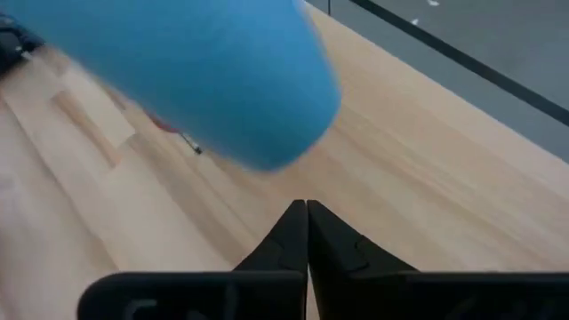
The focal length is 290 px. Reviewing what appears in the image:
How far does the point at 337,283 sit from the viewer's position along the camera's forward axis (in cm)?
6.8

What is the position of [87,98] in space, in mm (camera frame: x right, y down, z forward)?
(-336, -111, 495)

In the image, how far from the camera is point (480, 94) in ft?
4.404

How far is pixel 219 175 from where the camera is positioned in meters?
0.419

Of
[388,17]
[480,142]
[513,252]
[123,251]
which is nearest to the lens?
[513,252]

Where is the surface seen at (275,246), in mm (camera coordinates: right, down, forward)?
(-2, 20, 70)

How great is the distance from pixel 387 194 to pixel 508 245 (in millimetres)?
93

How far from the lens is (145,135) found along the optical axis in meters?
0.456

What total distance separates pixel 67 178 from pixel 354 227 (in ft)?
1.448

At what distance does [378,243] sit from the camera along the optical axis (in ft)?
0.734

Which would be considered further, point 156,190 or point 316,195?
point 156,190

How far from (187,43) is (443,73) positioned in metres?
1.605

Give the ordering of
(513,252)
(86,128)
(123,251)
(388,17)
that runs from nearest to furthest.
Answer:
(513,252), (123,251), (86,128), (388,17)

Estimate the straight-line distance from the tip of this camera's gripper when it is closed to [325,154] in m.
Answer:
0.152

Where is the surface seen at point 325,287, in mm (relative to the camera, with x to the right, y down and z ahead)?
(12, 34, 78)

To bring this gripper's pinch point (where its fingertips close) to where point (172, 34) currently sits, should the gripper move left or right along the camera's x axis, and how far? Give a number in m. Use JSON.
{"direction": "left", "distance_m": 0.040}

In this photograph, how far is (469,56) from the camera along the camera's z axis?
4.682ft

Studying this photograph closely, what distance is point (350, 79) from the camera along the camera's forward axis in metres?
0.282

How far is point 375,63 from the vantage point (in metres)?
0.285

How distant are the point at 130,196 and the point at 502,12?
191.9 cm

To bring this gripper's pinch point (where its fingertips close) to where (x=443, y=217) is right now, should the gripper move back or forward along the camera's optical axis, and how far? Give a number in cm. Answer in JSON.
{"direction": "forward", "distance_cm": 11.6}

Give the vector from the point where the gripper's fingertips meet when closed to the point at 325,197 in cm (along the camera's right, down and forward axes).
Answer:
(2.6, 1.1, 13.2)

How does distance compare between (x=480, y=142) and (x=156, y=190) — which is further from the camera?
(x=156, y=190)

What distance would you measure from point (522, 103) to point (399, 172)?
1.482m

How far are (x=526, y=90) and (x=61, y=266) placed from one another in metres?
1.781

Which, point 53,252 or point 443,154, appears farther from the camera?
point 53,252

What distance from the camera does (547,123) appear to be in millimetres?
1264
